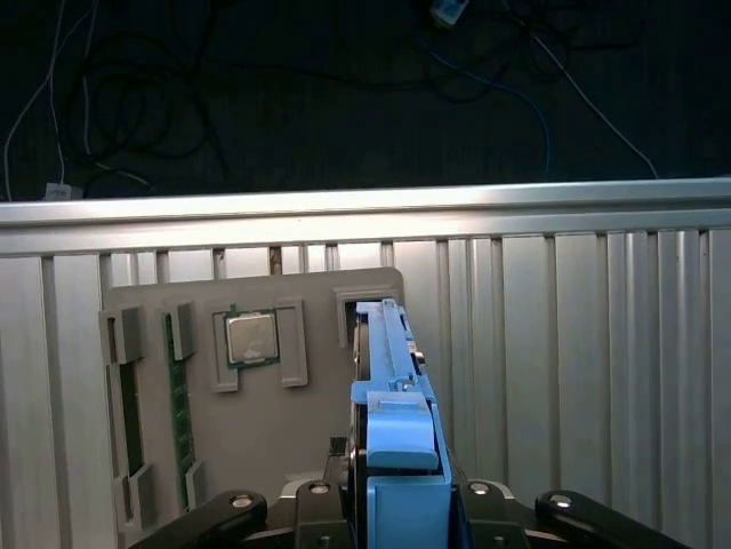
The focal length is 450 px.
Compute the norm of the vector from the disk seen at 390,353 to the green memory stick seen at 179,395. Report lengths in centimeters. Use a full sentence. Between the disk seen at 390,353 and the green memory stick seen at 179,395, the distance is 19.3 cm.
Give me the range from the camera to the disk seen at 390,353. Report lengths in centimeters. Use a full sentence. From the viewpoint of this photo, the disk seen at 390,353 is 17.0 cm away.
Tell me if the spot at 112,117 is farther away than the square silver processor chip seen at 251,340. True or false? true
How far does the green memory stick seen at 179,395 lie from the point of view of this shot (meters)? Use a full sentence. The distance from the camera to the green memory stick seen at 179,395 is 0.301 m.
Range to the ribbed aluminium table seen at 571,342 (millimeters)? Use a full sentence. Measured from the camera, the ribbed aluminium table seen at 571,342 is 336 mm away.
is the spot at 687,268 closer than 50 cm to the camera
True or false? true
